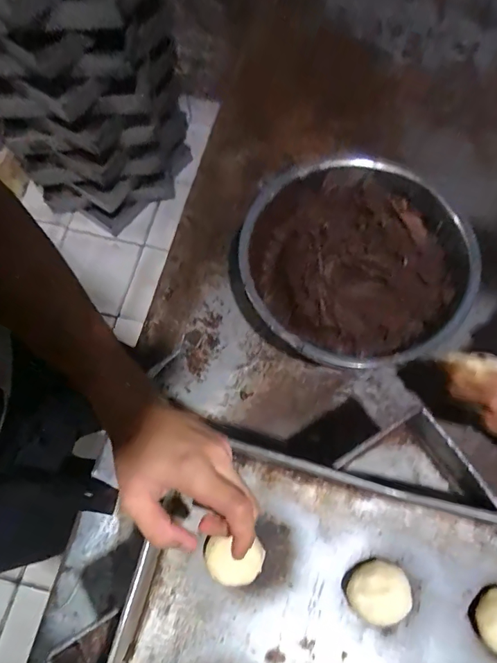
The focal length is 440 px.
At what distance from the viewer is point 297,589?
15.12 inches

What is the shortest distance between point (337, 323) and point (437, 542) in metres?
0.344

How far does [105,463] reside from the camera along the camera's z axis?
0.658 metres

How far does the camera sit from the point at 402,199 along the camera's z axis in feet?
2.404

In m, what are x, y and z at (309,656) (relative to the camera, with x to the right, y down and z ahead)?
(0.056, 0.299, 0.361)

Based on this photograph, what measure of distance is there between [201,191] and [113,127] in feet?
2.806

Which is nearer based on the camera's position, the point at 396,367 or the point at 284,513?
the point at 284,513

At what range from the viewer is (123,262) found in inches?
72.11

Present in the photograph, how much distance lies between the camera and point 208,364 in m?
0.741

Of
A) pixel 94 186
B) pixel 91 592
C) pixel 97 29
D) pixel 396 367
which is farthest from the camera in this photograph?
pixel 94 186

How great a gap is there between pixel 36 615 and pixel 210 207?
4.280 feet

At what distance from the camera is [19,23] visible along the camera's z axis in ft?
4.282

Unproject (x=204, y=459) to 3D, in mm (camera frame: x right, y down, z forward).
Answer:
(-32, 95, 312)

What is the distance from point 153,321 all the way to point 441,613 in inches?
24.09

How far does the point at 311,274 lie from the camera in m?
0.694

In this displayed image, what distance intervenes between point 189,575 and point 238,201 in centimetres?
61.3

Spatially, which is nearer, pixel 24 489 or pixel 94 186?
pixel 24 489

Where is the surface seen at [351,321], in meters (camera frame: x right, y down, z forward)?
(0.155, -0.011, 0.661)

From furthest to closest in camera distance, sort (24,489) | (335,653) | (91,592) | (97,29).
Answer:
(97,29), (91,592), (24,489), (335,653)

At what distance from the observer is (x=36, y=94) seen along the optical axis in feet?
4.609

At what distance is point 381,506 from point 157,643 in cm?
25.1

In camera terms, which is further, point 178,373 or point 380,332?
point 178,373

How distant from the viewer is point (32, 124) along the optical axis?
1591mm
